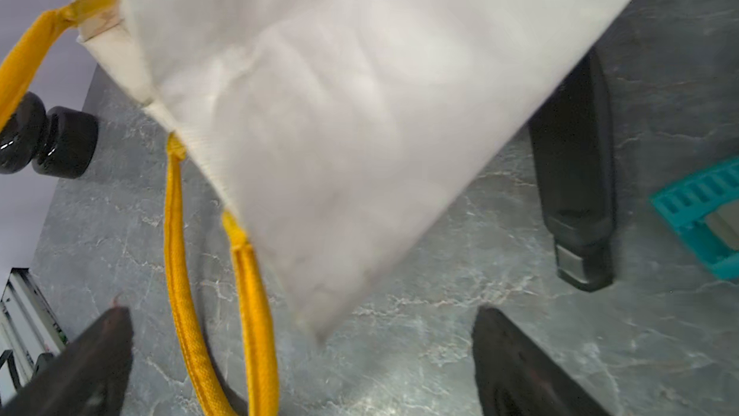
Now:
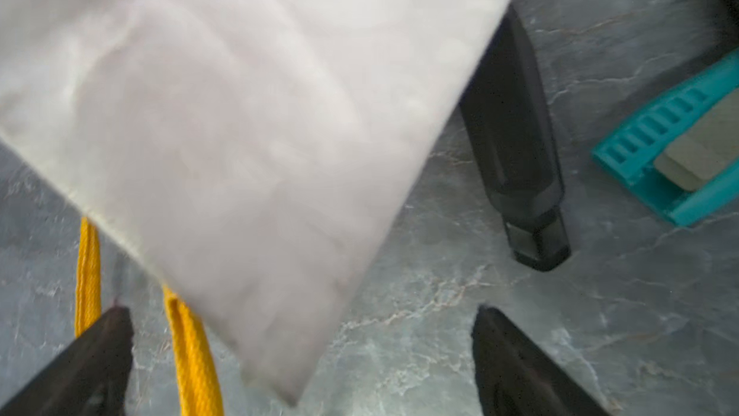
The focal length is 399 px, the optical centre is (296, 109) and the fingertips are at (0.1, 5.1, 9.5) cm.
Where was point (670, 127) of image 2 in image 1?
[727, 190]
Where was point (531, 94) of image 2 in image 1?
[600, 136]
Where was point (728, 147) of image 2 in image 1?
out of view
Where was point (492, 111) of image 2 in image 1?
[559, 146]
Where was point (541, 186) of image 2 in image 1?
[594, 219]
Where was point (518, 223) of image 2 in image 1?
[568, 247]
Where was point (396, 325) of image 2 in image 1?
[443, 309]
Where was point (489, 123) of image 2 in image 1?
[556, 155]
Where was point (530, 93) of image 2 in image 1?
[599, 135]
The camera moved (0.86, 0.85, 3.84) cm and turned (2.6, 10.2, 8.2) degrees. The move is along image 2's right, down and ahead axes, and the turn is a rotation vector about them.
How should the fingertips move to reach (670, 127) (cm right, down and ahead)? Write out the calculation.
Same point in image 1: (727, 190)
Lens distortion: small
Without the rotation = (727, 190) rotated by (-2.6, -10.2, -8.2) degrees = (606, 146)
Parallax in x = 606 − 670 = -64 px
Pixels from centre = 606 − 296 = 310 px
Depth = (focal length × move right − pixels from centre × move ahead) / parallax = (399 × 0.86 − 310 × 3.84) / (-64) = (343.14 − 1190.4) / (-64) = -847.26 / (-64) = 13.2 cm
Right of the camera = (x − centre x) × depth / focal length = (670 − 296) × 13.2 / 399 = 12.4 cm
Down from the camera = (y − centre y) × depth / focal length = (127 − 109) × 13.2 / 399 = 0.6 cm
From the fingertips = (right, down, depth) − fingertips = (12.4, 0.6, 13.2) − (0.1, 5.1, 9.5) = (12.3, -4.5, 3.7) cm
Would the fingertips close on that exact spot? no
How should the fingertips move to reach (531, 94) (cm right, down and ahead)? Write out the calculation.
Same point in image 1: (600, 136)
Lens distortion: small
Without the rotation = (600, 136) rotated by (-2.6, -10.2, -8.2) degrees = (503, 116)
Parallax in x = 503 − 531 = -28 px
Pixels from centre = 503 − 296 = 207 px
Depth = (focal length × move right − pixels from centre × move ahead) / parallax = (399 × 0.86 − 207 × 3.84) / (-28) = (343.14 − 794.88) / (-28) = -451.74 / (-28) = 16.1 cm
Right of the camera = (x − centre x) × depth / focal length = (531 − 296) × 16.1 / 399 = 9.5 cm
Down from the camera = (y − centre y) × depth / focal length = (94 − 109) × 16.1 / 399 = -0.6 cm
From the fingertips = (right, down, depth) − fingertips = (9.5, -0.6, 16.1) − (0.1, 5.1, 9.5) = (9.4, -5.7, 6.6) cm
Would the fingertips close on that exact spot? no
